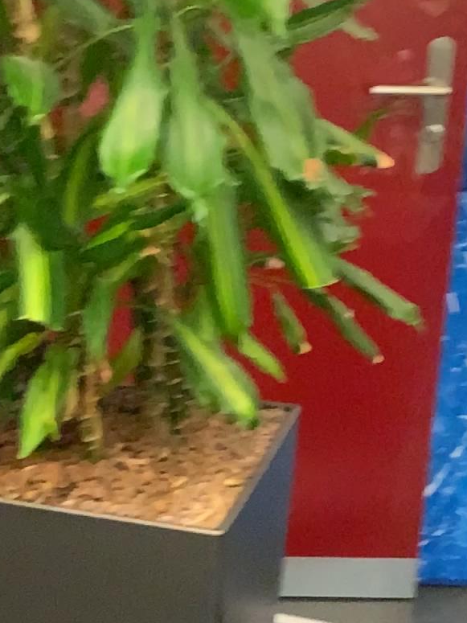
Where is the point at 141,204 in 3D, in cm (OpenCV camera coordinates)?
(-10, -11, 141)

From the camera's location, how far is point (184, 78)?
3.92 ft

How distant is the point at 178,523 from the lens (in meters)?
1.40

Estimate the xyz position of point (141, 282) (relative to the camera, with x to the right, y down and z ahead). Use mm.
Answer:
(-112, -35, 1583)

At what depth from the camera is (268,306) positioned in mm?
1710

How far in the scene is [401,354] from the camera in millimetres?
2514

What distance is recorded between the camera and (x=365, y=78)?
7.66ft

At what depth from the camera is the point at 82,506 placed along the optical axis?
1440 mm

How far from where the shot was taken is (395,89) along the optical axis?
70.7 inches

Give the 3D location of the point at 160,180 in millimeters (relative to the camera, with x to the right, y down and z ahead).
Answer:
(-71, -126, 1268)

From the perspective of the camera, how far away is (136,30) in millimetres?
1273

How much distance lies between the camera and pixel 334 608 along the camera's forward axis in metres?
2.63
